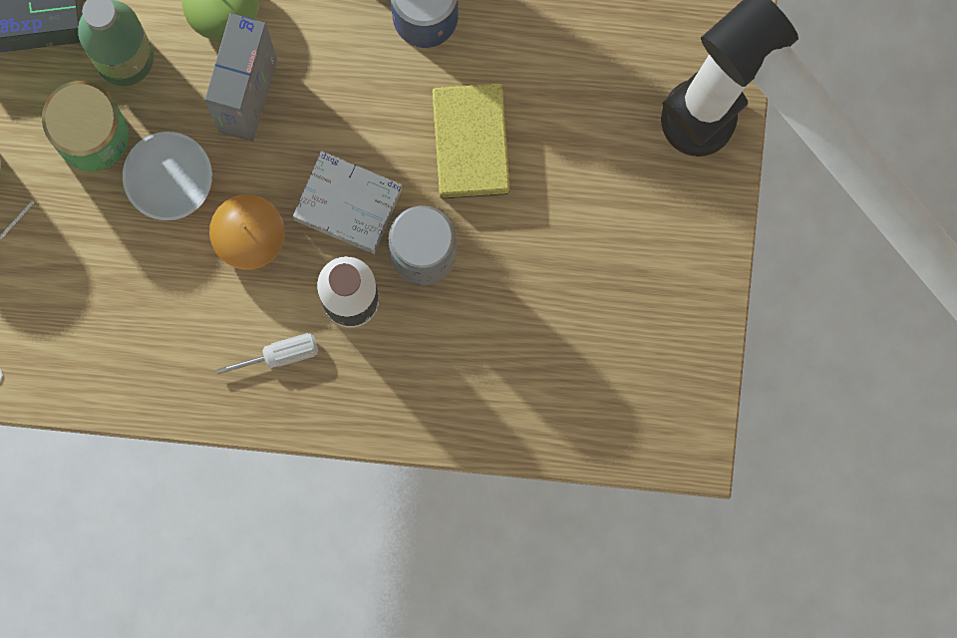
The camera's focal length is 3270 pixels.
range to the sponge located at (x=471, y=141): 3.24 m
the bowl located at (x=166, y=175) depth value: 3.27 m
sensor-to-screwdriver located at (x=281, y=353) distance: 3.23 m
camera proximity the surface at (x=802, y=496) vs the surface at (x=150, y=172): the surface at (x=150, y=172)
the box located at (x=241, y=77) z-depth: 3.09 m
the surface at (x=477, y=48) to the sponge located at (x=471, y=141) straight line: 0.11 m
